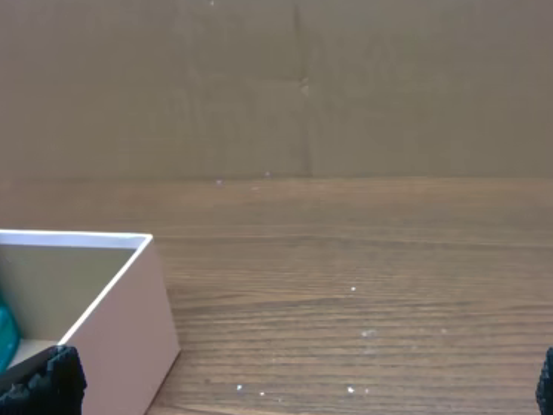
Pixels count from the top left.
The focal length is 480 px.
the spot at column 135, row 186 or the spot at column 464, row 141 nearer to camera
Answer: the spot at column 464, row 141
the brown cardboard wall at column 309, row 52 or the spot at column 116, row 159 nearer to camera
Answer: the brown cardboard wall at column 309, row 52
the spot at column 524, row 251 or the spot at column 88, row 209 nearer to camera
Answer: the spot at column 524, row 251
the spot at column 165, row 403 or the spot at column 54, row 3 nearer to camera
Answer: the spot at column 165, row 403
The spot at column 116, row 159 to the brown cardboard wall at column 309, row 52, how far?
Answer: 31.0 cm
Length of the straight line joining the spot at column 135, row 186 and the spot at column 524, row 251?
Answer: 49.2 cm
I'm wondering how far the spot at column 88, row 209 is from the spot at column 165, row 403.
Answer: 35.8 cm
